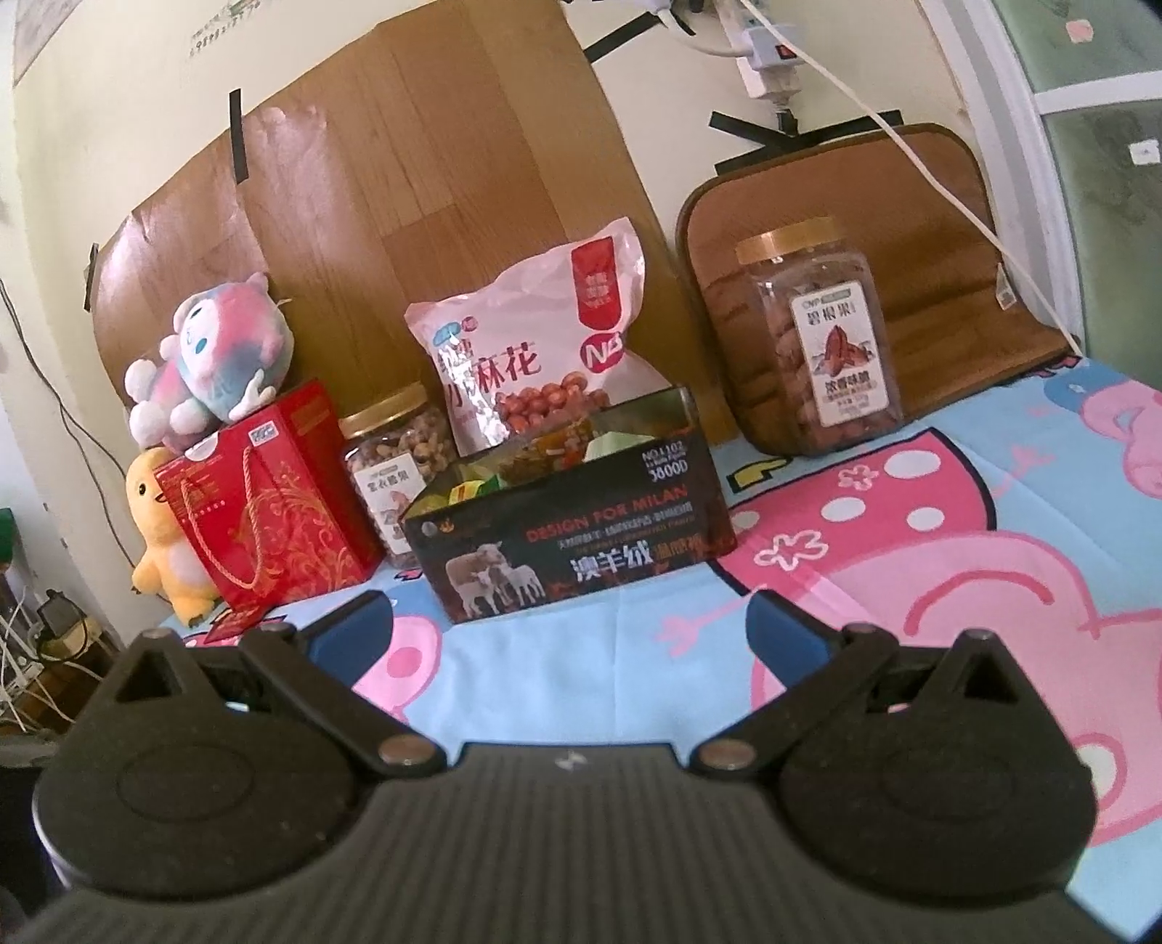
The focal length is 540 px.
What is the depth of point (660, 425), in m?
0.39
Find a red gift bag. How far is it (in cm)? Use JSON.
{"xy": [269, 494], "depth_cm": 47.2}
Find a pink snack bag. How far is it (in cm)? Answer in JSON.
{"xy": [538, 342], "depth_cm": 46.6}
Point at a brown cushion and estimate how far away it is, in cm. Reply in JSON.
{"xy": [872, 240], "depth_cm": 44.4}
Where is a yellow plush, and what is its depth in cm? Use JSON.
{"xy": [164, 531], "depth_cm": 50.7}
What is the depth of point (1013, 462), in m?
0.26
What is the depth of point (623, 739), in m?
0.22
